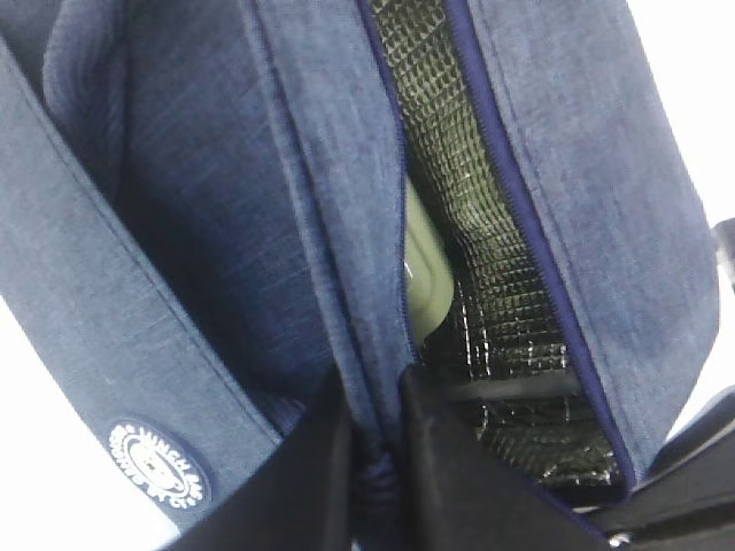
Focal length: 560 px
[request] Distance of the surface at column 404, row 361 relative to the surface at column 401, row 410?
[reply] 0.9 cm
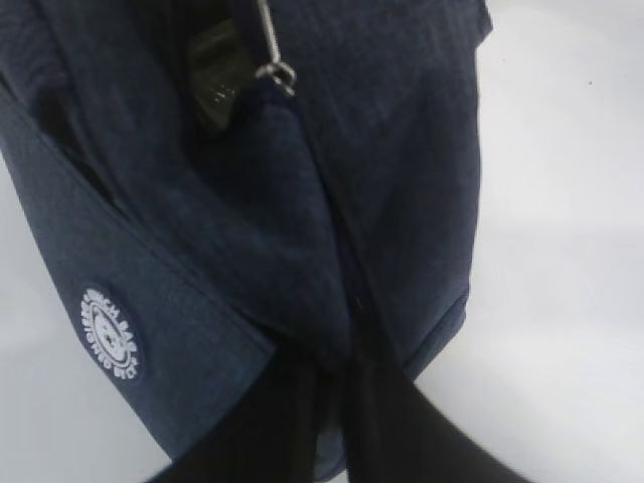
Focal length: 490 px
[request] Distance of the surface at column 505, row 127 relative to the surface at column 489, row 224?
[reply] 7.2 cm
